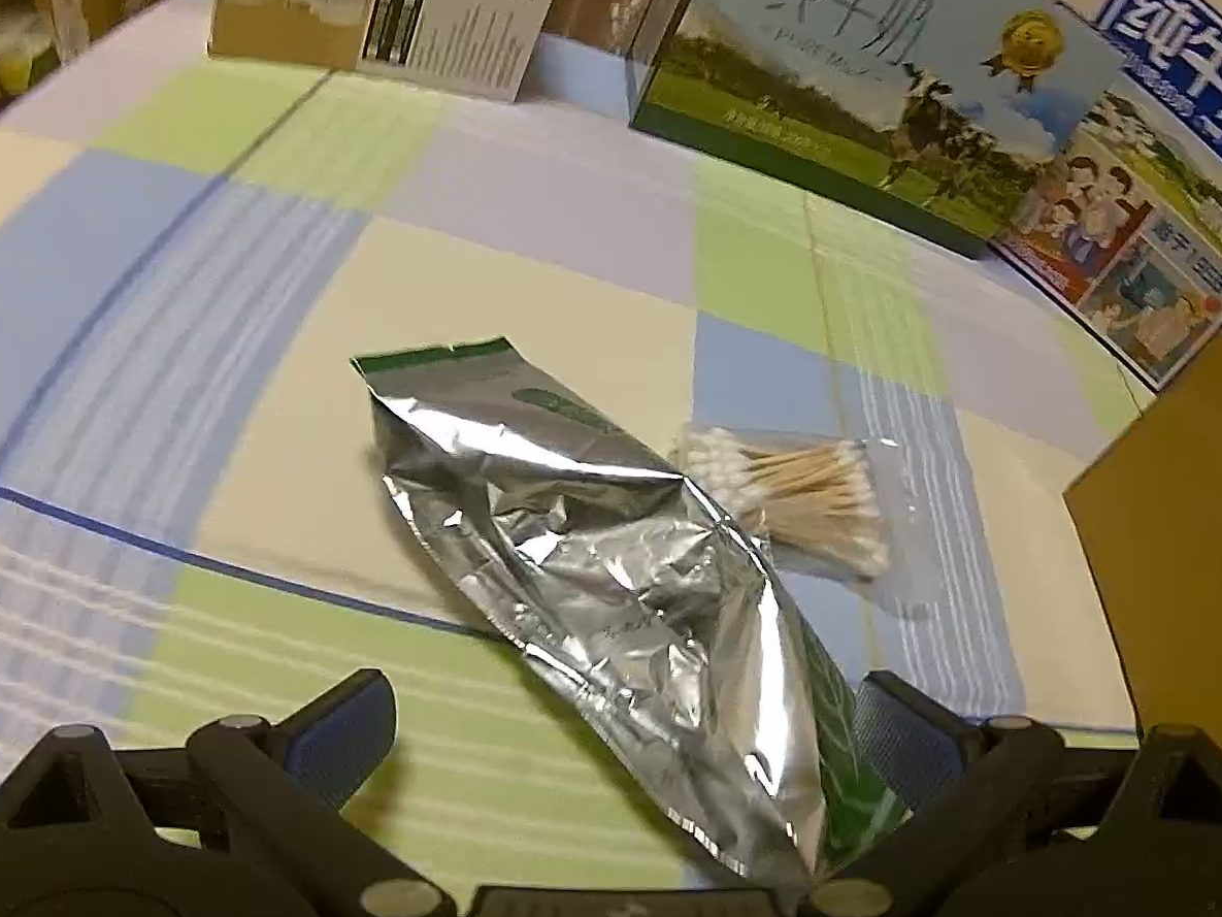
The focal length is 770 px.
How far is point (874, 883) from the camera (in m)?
0.06
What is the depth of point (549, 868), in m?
0.17
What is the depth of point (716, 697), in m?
0.18
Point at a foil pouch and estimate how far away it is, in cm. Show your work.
Location: (621, 580)
Edge pixels: (536, 672), (720, 507)
Size in pixels = sqrt((720 - 536)^2 + (672 - 507)^2) = 247 px
True size ≈ 6.2 cm
Distance = focal length * true size / size in pixels = 770 * 6.2 / 247 = 19.3 cm
